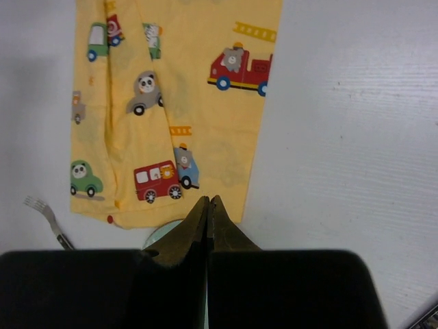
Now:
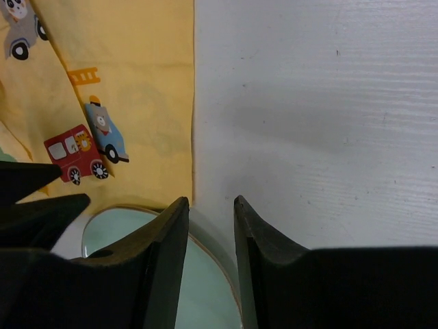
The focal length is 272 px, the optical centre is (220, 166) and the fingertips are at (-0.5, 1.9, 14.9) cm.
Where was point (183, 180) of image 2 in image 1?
[237, 203]
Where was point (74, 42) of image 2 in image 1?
[180, 110]
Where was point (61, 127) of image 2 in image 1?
[152, 161]
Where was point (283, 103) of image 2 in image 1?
[310, 160]
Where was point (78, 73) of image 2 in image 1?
[176, 128]
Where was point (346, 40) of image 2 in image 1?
[346, 131]
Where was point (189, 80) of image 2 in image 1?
[253, 142]
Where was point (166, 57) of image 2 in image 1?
[241, 126]
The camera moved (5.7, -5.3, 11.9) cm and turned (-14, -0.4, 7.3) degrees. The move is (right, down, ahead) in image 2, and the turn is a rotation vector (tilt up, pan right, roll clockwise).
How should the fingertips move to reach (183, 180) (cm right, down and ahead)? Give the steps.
In image 1: (237, 203)
Lens distortion: small
With the camera's turn undone = (237, 203) rotated by (14, 0.4, -7.3) degrees = (239, 134)
Parallax in x = 239 - 183 = 56 px
Pixels from centre = 239 - 220 = 19 px
Depth = (focal length * move right - pixels from centre * move ahead) / parallax = (272 * 5.7 - 19 * 11.9) / 56 = (1550.4 - 226.1) / 56 = 1324.3 / 56 = 23.6 cm
Right of the camera = (x - centre x) * depth / focal length = (183 - 220) * 23.6 / 272 = -3.2 cm
Down from the camera = (y - centre y) * depth / focal length = (180 - 166) * 23.6 / 272 = 1.2 cm
Offset = (right, down, depth) - fingertips = (-3.2, 1.2, 23.6) - (-0.5, 1.9, 14.9) = (-2.7, -0.7, 8.7) cm
Between the fingers? no
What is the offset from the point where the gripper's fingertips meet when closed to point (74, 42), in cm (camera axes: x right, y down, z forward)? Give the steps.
In image 1: (180, 110)
Lens distortion: small
With the camera's turn undone = (180, 110) rotated by (14, 0.4, -7.3) degrees = (167, 42)
Parallax in x = 167 - 74 = 93 px
Pixels from centre = 167 - 220 = -53 px
Depth = (focal length * move right - pixels from centre * move ahead) / parallax = (272 * 5.7 - (-53) * 11.9) / 93 = (1550.4 - (-630.7)) / 93 = 2181.1 / 93 = 23.5 cm
Right of the camera ~ -12.8 cm
Down from the camera ~ -10.9 cm
Offset = (right, down, depth) - fingertips = (-12.8, -10.9, 23.5) - (-0.5, 1.9, 14.9) = (-12.3, -12.8, 8.6) cm
Between the fingers? no
